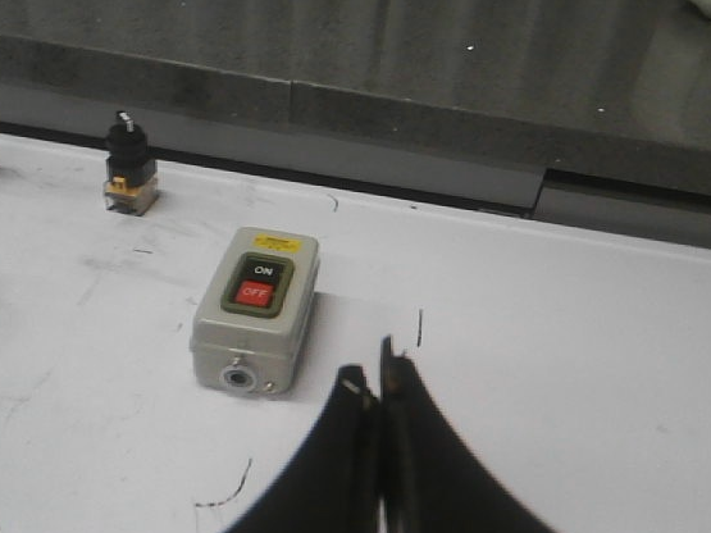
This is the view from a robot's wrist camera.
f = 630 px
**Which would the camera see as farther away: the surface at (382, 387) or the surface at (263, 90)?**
surface at (263, 90)

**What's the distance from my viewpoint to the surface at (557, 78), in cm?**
58.2

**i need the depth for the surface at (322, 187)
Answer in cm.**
55.4

